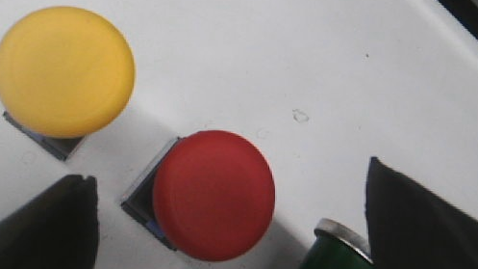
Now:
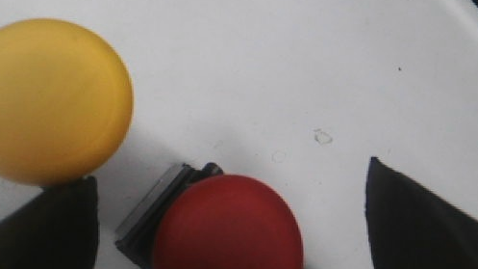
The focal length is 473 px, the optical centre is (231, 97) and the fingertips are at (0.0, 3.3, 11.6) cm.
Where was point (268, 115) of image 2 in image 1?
[252, 97]
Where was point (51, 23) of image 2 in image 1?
[68, 9]
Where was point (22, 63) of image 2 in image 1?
[47, 40]
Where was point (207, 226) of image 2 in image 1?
[196, 168]
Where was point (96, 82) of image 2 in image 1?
[105, 56]
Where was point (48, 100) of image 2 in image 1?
[67, 70]
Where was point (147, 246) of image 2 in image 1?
[148, 200]
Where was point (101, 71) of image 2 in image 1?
[109, 47]
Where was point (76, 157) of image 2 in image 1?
[88, 117]
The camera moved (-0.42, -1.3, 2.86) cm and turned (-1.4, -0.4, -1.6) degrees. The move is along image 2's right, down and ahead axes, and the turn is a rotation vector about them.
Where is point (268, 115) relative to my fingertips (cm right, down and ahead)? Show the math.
In image 1: (252, 97)
Lens distortion: small
Without the rotation = (252, 97) rotated by (1.4, 0.4, 1.6) degrees = (255, 86)
Parallax in y = 86 - 115 = -29 px
Pixels from centre = 86 - 97 = -11 px
Depth = (focal length · move down - pixels from centre · move ahead) / parallax = (473 · (-1.3) - (-11) · 2.86) / (-29) = (-614.9 - (-31.46)) / (-29) = -583.44 / (-29) = 20.1 cm
Right of the camera = (x - centre x) · depth / focal length = (268 - 231) · 20.1 / 473 = 1.6 cm
Down from the camera = (y - centre y) · depth / focal length = (115 - 97) · 20.1 / 473 = 0.8 cm
From the fingertips = (right, down, depth) - fingertips = (1.6, 0.8, 20.1) - (0.0, 3.3, 11.6) = (1.6, -2.5, 8.5) cm
Between the fingers? no
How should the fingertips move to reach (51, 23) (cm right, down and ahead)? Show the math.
In image 1: (68, 9)
Lens distortion: small
Without the rotation = (68, 9) rotated by (1.4, 0.4, 1.6) degrees = (74, -7)
Parallax in y = -7 - 23 = -30 px
Pixels from centre = -7 - 97 = -104 px
Depth = (focal length · move down - pixels from centre · move ahead) / parallax = (473 · (-1.3) - (-104) · 2.86) / (-30) = (-614.9 - (-297.44)) / (-30) = -317.46 / (-30) = 10.6 cm
Right of the camera = (x - centre x) · depth / focal length = (51 - 231) · 10.6 / 473 = -4.0 cm
Down from the camera = (y - centre y) · depth / focal length = (23 - 97) · 10.6 / 473 = -1.7 cm
From the fingertips = (right, down, depth) - fingertips = (-4.0, -1.7, 10.6) - (0.0, 3.3, 11.6) = (-4.0, -5.0, -1.0) cm
Between the fingers? no
